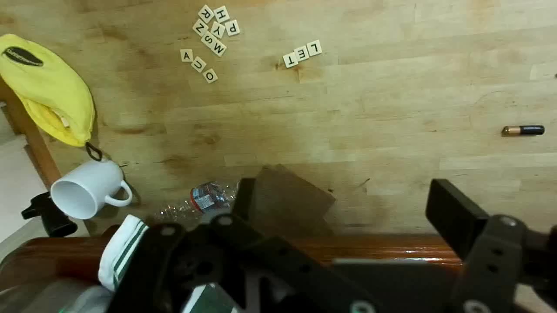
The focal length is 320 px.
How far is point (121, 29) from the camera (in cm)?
49.8
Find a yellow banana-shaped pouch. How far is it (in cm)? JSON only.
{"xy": [52, 91], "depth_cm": 51.8}
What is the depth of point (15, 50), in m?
0.502
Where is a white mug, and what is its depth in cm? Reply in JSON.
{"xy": [89, 189], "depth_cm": 55.3}
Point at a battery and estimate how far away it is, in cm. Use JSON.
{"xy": [522, 130], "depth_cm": 47.7}
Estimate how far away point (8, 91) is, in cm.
57.9
